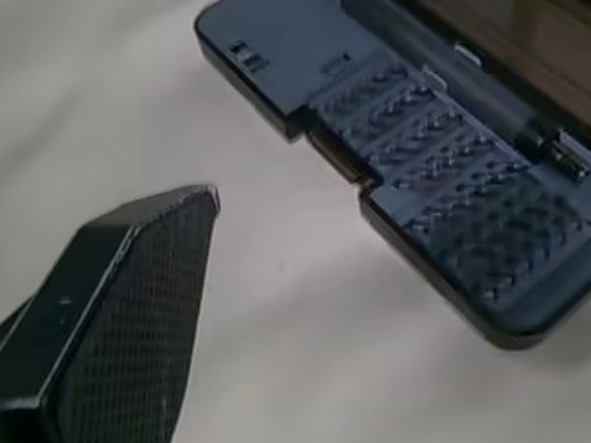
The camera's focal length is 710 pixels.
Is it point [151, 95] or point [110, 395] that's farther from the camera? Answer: Point [151, 95].
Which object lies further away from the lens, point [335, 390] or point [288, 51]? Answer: Point [288, 51].
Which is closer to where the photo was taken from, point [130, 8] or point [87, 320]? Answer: Point [87, 320].
